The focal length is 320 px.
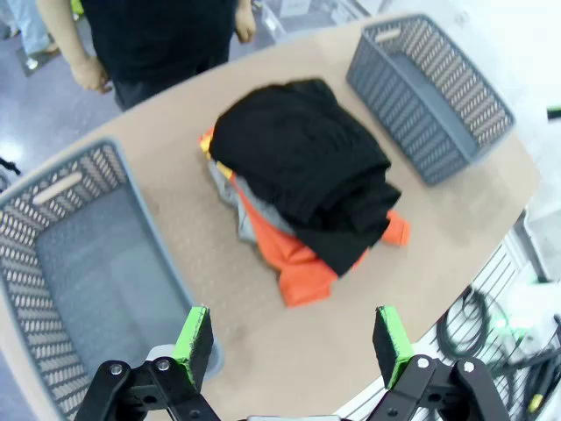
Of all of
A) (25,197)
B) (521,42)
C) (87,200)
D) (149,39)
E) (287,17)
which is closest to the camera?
(25,197)

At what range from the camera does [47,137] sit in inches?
43.48

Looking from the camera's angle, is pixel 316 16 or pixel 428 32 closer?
pixel 428 32

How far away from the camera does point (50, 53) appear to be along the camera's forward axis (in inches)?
45.51

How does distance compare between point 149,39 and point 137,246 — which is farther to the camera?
point 149,39

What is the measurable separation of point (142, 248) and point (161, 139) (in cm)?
15.6

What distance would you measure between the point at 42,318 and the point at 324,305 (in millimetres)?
384

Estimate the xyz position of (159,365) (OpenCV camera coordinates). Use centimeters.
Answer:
(-3.9, 5.0, 8.9)

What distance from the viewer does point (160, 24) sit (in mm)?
475

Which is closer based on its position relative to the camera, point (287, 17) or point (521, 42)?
point (521, 42)

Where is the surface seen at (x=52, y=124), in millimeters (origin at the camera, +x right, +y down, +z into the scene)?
(-1009, -383, 1118)

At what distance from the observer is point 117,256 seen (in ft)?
1.209

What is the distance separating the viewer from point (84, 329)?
331 millimetres

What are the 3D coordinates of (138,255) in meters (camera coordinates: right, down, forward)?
(-0.181, 0.058, 0.378)

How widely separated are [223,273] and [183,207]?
102 millimetres

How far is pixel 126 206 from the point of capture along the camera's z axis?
385 millimetres

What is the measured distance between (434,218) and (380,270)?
0.164 meters

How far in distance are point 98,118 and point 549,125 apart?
6.670ft

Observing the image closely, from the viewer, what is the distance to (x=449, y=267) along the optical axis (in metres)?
0.546

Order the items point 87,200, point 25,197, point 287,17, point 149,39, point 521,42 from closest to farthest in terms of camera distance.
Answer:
point 25,197, point 87,200, point 149,39, point 521,42, point 287,17

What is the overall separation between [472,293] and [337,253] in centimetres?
40.6

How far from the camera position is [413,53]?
0.590 meters

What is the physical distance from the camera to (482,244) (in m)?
0.595
